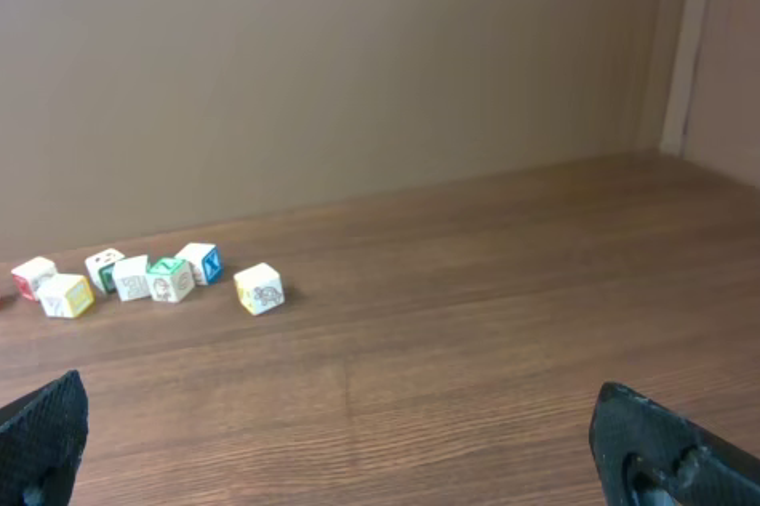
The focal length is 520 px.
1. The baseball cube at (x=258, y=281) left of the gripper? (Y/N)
Y
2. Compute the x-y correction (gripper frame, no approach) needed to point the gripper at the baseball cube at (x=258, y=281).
Move 2.8 in left and 6.4 in down.
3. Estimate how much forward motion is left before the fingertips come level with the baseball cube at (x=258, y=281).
12.1 in from the fingertips.
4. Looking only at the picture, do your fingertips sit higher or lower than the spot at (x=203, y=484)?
The fingertips are higher in the picture.
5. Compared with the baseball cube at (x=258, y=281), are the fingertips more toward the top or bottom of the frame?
The fingertips are closer to the bottom edge than the baseball cube at (x=258, y=281).
